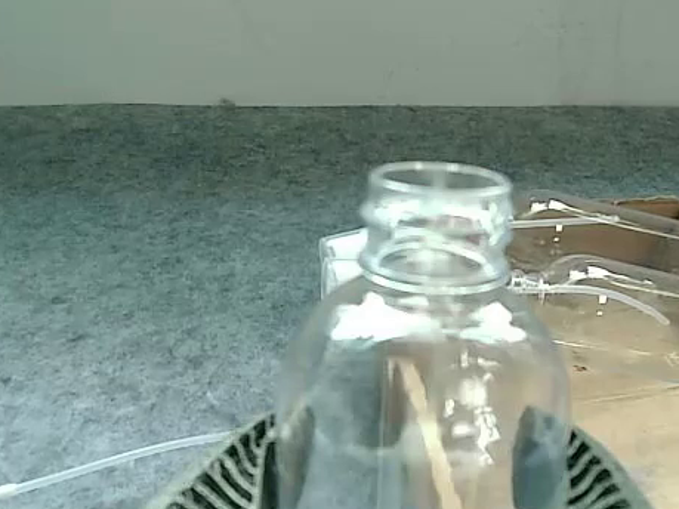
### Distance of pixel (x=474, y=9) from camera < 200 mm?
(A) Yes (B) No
(B)

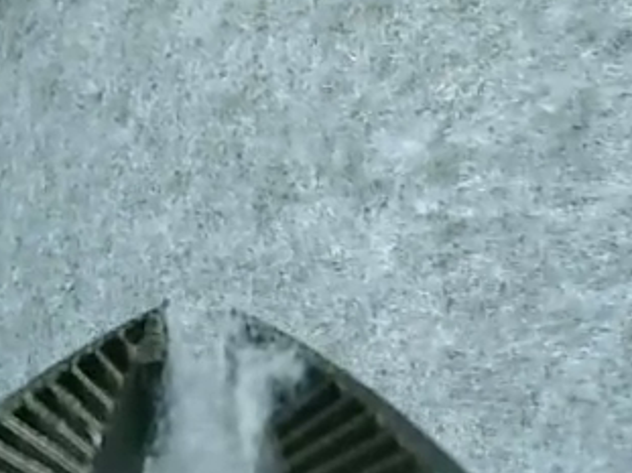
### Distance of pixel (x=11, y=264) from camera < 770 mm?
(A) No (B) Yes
(B)

